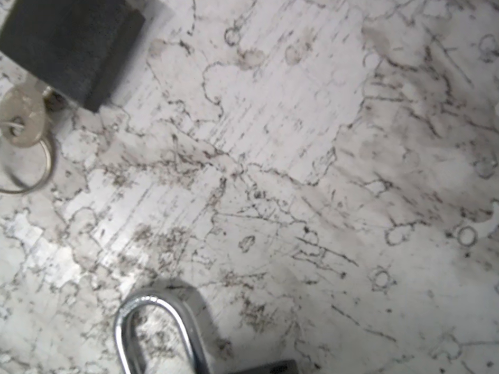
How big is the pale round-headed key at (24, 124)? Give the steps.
True span ≈ 1.7 cm
Endpoints: (16, 85), (30, 146)
Span in the image = √((30 − 16)² + (146 − 85)²) = 63 px
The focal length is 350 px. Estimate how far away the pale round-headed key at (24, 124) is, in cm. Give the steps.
Depth = focal length × true span ÷ span in the image = 350 × 1.7 ÷ 63 = 9.4 cm
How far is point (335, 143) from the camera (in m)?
0.101
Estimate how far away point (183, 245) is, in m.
0.106
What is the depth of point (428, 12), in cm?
9.7
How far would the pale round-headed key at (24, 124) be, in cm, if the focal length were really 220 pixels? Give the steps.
Depth = focal length × true span ÷ span in the image = 220 × 1.7 ÷ 63 = 5.9 cm
